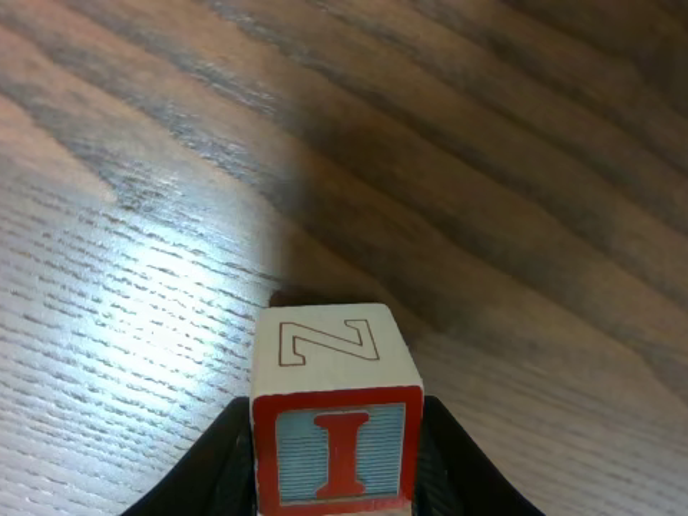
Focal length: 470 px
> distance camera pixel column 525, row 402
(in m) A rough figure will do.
0.12 metres.
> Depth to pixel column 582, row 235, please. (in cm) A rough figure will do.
11 centimetres.
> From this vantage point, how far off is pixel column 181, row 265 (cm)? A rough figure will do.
11 centimetres.
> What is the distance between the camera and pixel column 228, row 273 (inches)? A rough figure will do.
4 inches.
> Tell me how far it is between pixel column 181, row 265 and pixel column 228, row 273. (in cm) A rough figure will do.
1 centimetre.
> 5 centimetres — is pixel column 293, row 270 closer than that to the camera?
No.
